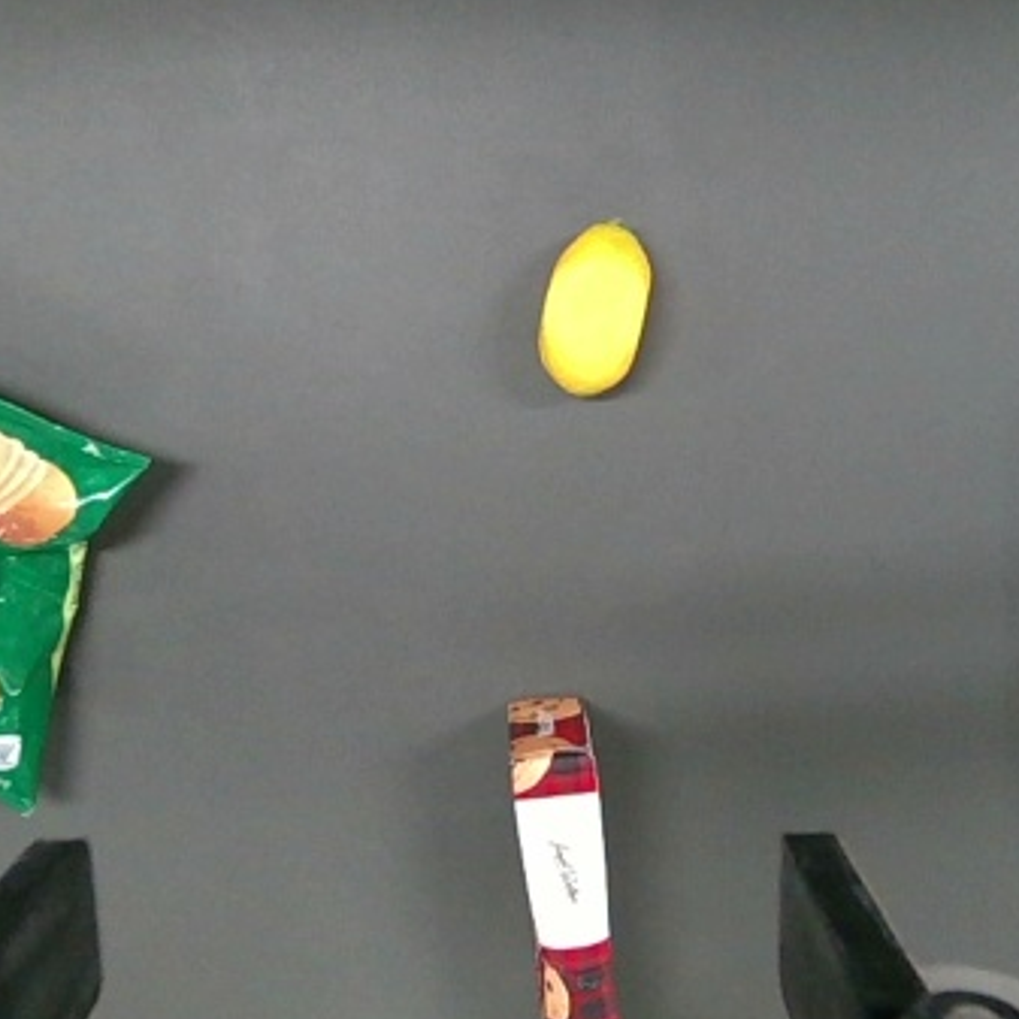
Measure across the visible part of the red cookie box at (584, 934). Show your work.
True span ≈ 3.4 cm
Opposite edges: (536, 940), (611, 932)
Span in pixels = √((611 - 536)² + (940 - 932)²) = 75 px
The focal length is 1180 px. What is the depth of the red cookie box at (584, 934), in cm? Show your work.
Distance = focal length · true span / span in pixels = 1180 · 3.4 / 75 = 53.5 cm
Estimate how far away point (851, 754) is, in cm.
60.1
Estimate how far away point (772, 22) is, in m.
0.556
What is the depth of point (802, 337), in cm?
57.3
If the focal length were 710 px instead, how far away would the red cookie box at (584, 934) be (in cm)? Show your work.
Distance = focal length · true span / span in pixels = 710 · 3.4 / 75 = 32.2 cm
